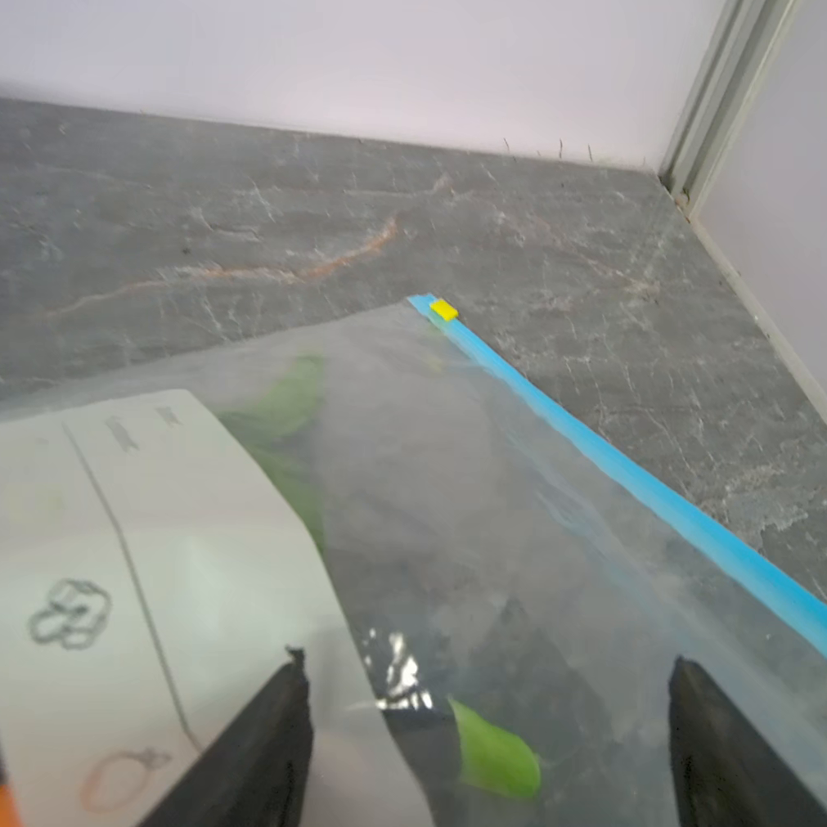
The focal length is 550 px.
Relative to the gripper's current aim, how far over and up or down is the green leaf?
Right 3 millimetres, down 76 millimetres

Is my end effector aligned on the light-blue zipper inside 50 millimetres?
Nope

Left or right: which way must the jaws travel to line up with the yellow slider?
Left

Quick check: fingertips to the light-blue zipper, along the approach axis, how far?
Approx. 111 millimetres

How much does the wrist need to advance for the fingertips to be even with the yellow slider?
Approx. 209 millimetres

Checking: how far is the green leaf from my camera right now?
Approx. 159 millimetres

